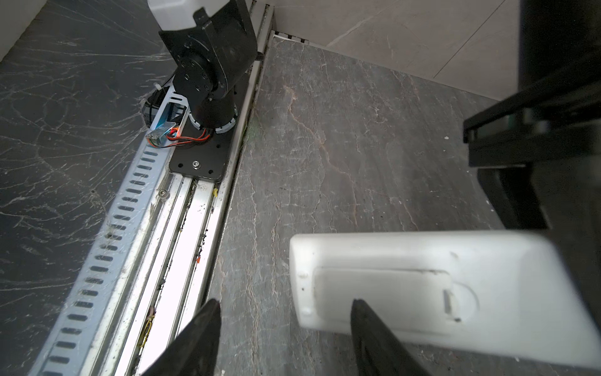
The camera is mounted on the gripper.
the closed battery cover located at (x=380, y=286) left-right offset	right by 2 in
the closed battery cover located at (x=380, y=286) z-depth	4 in
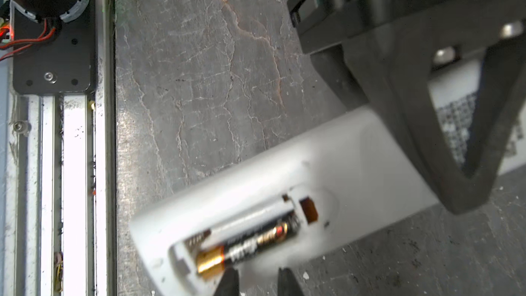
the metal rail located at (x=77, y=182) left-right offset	left by 7 in
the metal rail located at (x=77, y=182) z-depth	10 in
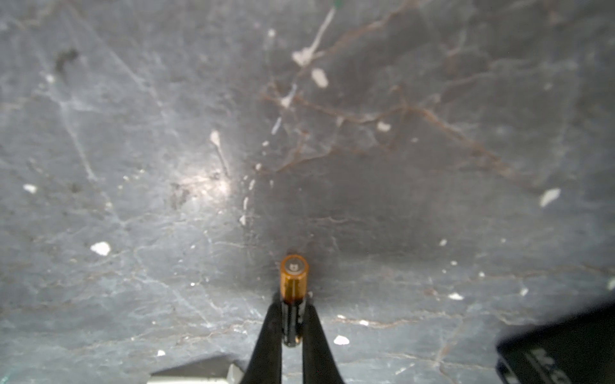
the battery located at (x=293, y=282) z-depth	3 in
